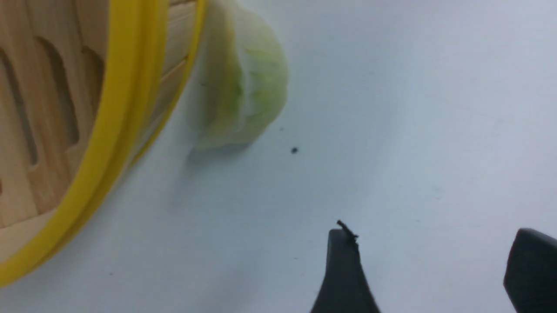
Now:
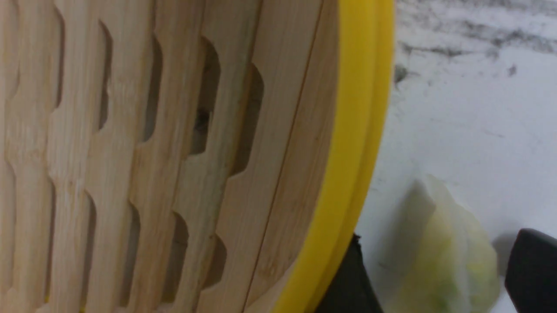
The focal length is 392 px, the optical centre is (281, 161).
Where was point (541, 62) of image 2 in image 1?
out of view
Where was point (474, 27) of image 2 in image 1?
out of view
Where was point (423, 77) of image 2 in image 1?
out of view
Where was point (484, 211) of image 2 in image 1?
[275, 28]
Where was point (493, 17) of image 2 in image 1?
out of view
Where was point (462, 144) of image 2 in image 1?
out of view
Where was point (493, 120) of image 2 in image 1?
out of view
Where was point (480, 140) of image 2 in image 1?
out of view
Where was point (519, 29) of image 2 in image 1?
out of view
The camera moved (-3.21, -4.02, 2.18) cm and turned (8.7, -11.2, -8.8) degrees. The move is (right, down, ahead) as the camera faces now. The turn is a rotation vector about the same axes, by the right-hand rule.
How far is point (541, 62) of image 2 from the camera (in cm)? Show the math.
Match in image 1: out of view, so can't triangulate
Depth by eye ≈ 11.1 cm
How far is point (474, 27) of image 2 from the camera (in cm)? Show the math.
Match in image 1: out of view, so can't triangulate
Depth by eye ≈ 11.3 cm
